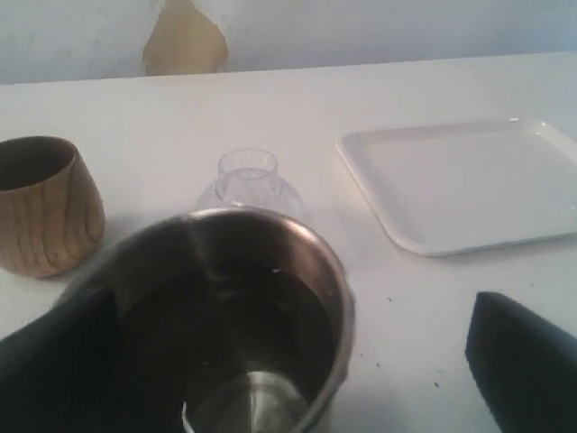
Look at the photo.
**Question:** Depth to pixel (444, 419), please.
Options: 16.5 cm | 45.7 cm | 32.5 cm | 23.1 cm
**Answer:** 23.1 cm

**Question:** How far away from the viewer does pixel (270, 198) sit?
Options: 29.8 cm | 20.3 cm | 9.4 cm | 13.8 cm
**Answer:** 29.8 cm

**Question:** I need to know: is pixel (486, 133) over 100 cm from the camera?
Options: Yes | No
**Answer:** No

